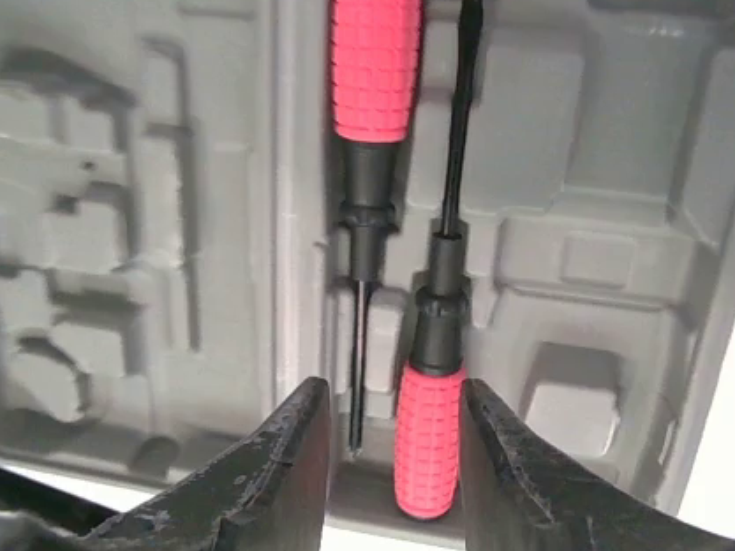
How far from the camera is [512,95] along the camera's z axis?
7.19 inches

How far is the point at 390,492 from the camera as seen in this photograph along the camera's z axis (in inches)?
9.20

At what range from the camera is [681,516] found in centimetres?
23.0

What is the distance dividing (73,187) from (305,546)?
0.537 ft

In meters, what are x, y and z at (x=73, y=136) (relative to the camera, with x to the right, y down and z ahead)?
(-0.088, -0.041, 0.212)

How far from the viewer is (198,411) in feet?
0.82

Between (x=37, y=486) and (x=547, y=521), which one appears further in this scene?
(x=37, y=486)

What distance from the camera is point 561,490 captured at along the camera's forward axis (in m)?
0.08

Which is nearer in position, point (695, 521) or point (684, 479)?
point (684, 479)

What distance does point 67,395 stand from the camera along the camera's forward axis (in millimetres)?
251

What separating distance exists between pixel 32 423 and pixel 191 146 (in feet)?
0.44

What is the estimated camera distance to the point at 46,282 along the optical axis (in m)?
0.24

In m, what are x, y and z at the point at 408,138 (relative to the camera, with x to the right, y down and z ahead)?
(0.011, -0.038, 0.191)

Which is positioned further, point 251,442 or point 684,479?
point 684,479

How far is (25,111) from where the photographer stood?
21.2 centimetres

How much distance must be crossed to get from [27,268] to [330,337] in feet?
0.37

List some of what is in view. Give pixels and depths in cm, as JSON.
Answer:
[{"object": "short driver", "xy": [429, 437], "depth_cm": 21.5}, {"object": "long-handled driver", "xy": [374, 22], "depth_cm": 17.2}]

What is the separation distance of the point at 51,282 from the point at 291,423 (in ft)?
0.53
